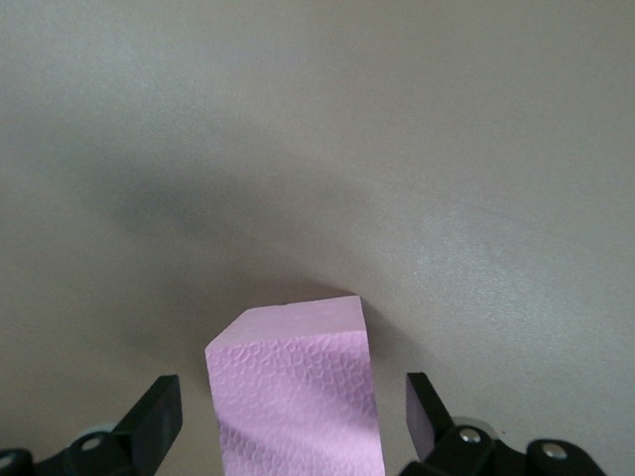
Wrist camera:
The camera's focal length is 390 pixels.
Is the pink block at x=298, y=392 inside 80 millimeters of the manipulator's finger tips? Yep.
